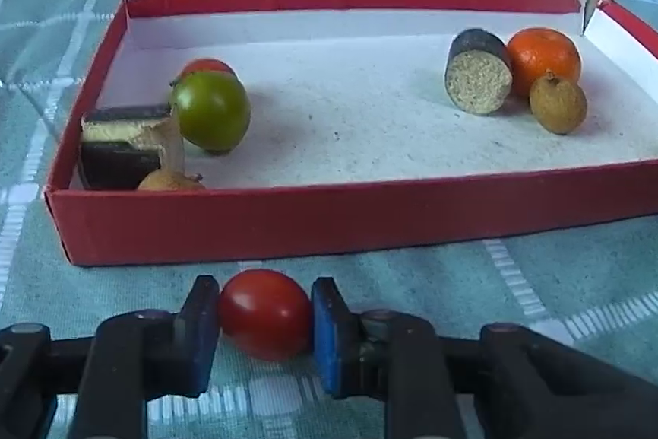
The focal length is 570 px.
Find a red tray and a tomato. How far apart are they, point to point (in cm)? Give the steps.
Red tray: at (357, 152), depth ≈ 24.3 cm
Tomato: at (264, 310), depth ≈ 13.9 cm
Gap across the image ≈ 5.6 cm
Depth gap = 24.3 - 13.9 = 10.4 cm
Straight-line distance = √(gap across the image² + depth gap²) = √(5.6² + 10.4²) = 11.8 cm
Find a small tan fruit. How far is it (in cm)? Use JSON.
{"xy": [559, 104], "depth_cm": 24.4}
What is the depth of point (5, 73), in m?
0.321
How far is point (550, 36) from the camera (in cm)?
27.2
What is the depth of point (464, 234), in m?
0.194
